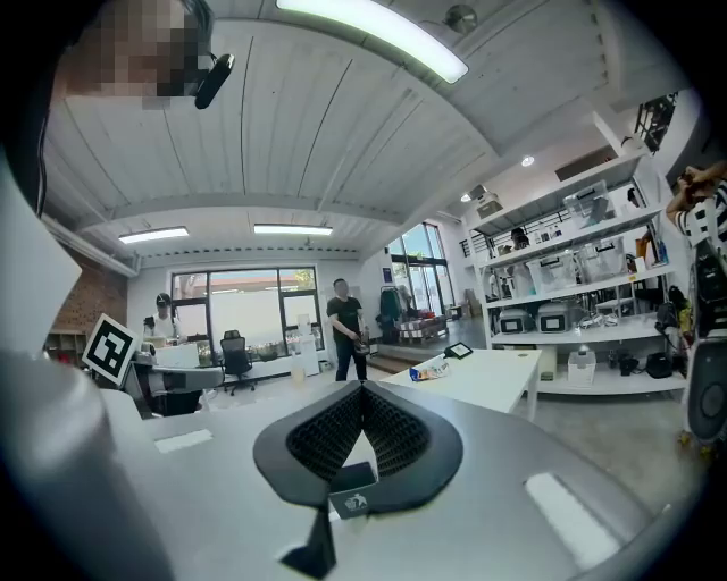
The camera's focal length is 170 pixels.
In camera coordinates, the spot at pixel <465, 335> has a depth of 11.1 feet.
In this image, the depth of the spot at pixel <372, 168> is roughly 6.2 feet.
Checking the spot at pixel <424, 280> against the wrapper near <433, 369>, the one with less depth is the wrapper near <433, 369>.
